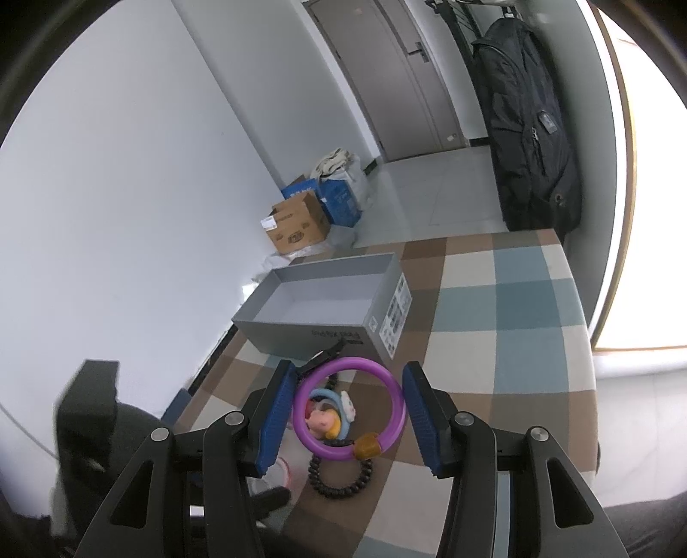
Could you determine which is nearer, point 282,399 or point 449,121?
point 282,399

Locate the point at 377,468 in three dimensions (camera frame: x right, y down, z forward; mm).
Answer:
(20, 125, 165)

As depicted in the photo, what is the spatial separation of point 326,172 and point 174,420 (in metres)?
1.444

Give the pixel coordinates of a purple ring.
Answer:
[350,408]

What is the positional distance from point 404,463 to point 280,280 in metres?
0.277

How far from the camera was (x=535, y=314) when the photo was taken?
199 millimetres

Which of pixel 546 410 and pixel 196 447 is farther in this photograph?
pixel 546 410

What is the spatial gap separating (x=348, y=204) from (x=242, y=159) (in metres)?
0.649

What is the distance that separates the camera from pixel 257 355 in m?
0.323

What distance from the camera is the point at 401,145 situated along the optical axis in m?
2.207

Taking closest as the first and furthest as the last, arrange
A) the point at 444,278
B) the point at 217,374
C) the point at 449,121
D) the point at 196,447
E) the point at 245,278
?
the point at 196,447
the point at 444,278
the point at 217,374
the point at 245,278
the point at 449,121

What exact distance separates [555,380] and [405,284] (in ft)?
0.577

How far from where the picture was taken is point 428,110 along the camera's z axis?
1.841 meters

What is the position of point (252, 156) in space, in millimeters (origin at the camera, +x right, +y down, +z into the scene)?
(-523, -760, 1193)

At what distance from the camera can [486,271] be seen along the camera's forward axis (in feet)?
0.873

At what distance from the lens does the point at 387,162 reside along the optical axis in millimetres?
2407

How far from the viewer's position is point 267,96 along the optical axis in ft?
4.077

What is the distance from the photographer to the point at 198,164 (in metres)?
0.944
